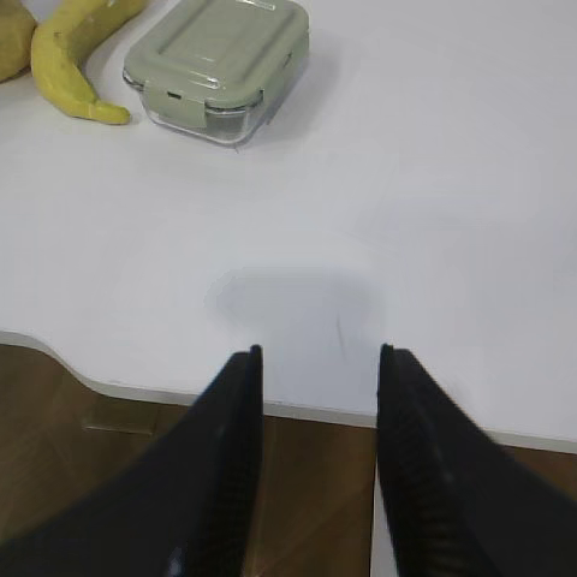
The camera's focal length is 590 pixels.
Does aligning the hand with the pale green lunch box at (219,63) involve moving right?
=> No.
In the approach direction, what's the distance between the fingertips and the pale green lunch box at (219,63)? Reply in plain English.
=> 33.5cm ahead.
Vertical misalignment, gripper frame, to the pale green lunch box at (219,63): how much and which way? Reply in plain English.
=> A correction of 3.2cm up.
